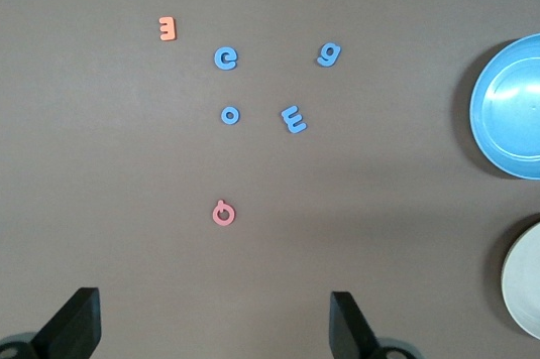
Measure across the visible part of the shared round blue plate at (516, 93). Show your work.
Actual size: about 18.2 cm
Edge pixels: (515, 41), (515, 175)
Size in the image = 175 - 41 = 134 px
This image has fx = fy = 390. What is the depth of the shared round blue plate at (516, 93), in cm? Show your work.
Distance from the camera = focal length * actual size / size in the image = 390 * 18.2 / 134 = 53.0 cm
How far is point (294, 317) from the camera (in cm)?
60.1
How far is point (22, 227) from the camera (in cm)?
61.0
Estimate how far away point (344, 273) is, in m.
0.589
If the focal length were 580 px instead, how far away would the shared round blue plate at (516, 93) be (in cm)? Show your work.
Distance from the camera = focal length * actual size / size in the image = 580 * 18.2 / 134 = 78.8 cm
